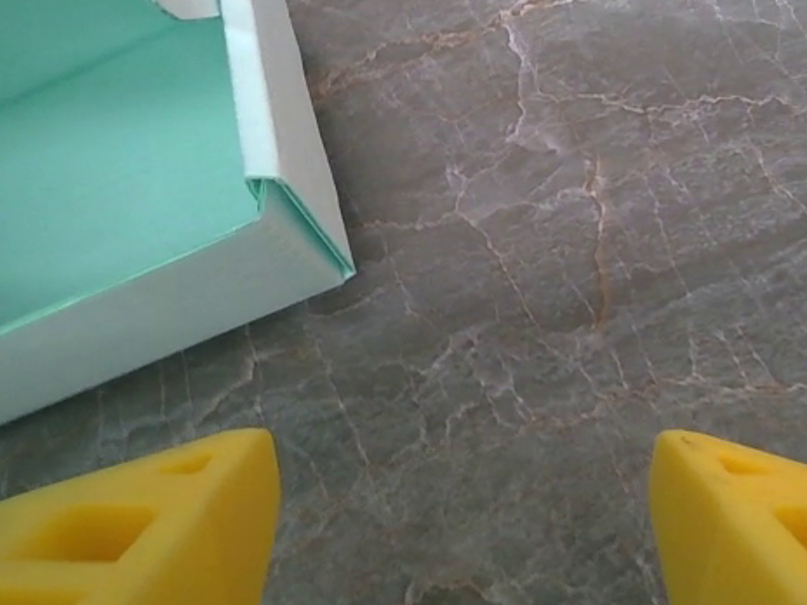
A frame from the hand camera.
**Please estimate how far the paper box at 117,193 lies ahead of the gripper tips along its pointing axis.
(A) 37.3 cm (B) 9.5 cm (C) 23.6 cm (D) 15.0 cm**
B

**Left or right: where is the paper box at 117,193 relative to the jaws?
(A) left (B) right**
A

